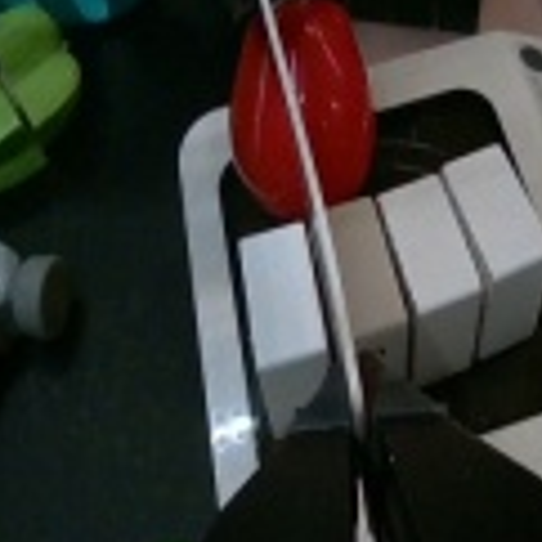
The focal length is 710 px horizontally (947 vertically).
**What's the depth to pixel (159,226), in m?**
Roughly 0.30 m

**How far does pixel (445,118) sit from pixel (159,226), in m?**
Roughly 0.12 m

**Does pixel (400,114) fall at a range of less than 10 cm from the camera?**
No

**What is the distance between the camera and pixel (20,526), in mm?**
Roughly 255 mm

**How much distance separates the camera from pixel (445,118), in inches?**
Roughly 11 in

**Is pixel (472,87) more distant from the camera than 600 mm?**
No

